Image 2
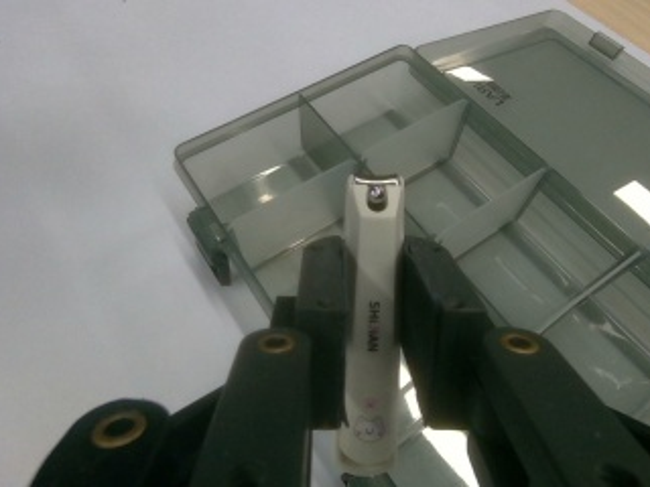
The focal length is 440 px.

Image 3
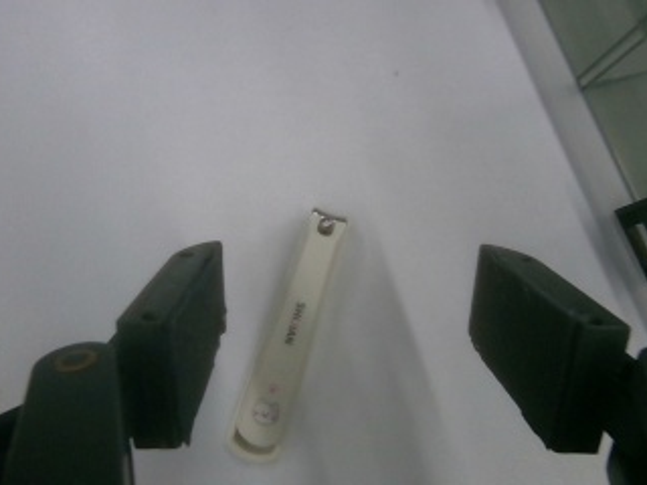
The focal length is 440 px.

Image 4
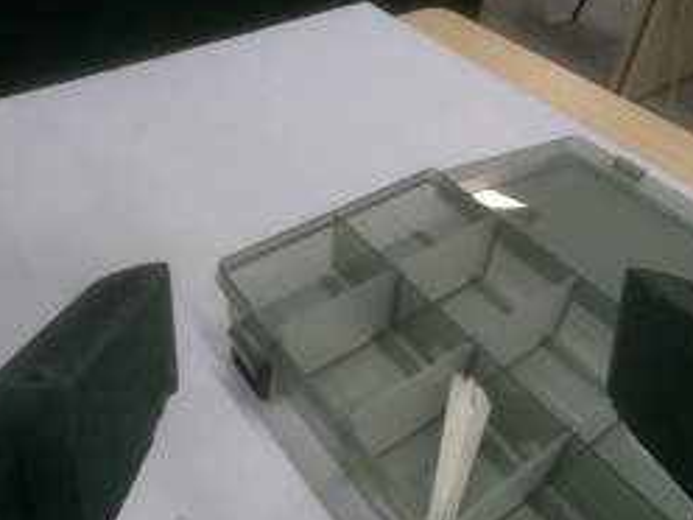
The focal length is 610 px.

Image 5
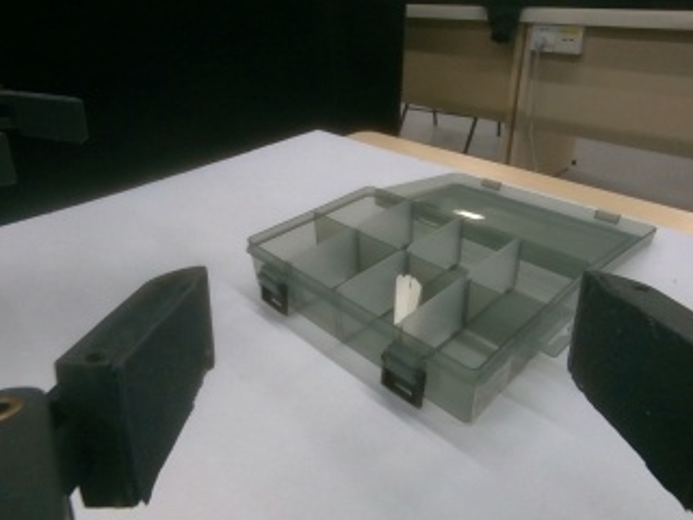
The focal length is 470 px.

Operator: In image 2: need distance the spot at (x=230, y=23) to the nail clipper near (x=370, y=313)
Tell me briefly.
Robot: Best guess: 0.277 meters.
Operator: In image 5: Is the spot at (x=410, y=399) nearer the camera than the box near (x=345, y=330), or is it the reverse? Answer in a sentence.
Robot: The spot at (x=410, y=399) is the nearer one.
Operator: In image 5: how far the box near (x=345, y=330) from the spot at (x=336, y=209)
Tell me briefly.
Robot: 0.136 meters or so.
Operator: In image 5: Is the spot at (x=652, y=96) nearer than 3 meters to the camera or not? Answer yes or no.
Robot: yes
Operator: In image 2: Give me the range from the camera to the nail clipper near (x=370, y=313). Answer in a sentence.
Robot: I'd estimate 0.088 meters.
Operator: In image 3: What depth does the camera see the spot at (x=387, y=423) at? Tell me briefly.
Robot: Depth: 0.128 meters.
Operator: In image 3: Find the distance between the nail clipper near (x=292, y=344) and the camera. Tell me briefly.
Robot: Close to 0.122 meters.
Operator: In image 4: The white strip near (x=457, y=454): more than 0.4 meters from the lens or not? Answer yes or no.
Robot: no
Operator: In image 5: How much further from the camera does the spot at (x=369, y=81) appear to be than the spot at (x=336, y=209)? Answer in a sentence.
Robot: That's about 0.989 meters.
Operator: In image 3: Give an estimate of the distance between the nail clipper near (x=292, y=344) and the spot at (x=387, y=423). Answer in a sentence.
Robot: My estimate is 0.037 meters.
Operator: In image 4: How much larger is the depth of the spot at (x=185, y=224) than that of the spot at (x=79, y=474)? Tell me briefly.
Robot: Around 0.282 meters, I think.
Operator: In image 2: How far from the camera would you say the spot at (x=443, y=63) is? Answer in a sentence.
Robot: Its depth is about 0.267 meters.
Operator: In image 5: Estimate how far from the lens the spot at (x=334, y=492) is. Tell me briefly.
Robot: Roughly 0.215 meters from the viewpoint.
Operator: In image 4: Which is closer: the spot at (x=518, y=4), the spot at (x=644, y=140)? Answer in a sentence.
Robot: That's the spot at (x=644, y=140).
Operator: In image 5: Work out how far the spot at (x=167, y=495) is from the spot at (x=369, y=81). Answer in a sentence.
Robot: My estimate is 1.335 meters.
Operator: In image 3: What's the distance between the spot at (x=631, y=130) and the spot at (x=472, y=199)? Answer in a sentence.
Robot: It comes to 0.054 meters.
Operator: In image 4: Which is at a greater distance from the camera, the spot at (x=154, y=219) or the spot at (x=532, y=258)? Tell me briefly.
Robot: Probably the spot at (x=154, y=219).
